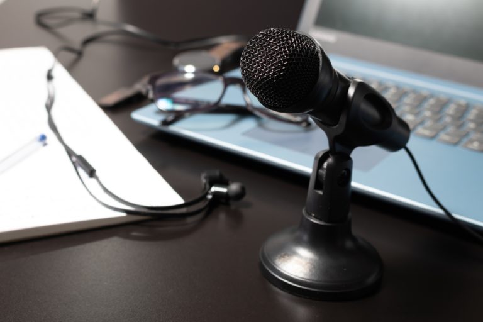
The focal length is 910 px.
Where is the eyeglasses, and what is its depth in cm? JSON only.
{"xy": [204, 97], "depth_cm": 70.2}
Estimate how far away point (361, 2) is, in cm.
75.6
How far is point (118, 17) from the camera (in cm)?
97.6
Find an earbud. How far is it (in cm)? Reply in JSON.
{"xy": [222, 187], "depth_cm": 59.1}
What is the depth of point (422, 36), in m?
0.725
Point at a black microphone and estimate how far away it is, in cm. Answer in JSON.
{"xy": [329, 185], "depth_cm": 50.8}
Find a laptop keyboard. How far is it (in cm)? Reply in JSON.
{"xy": [436, 116], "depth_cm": 66.2}
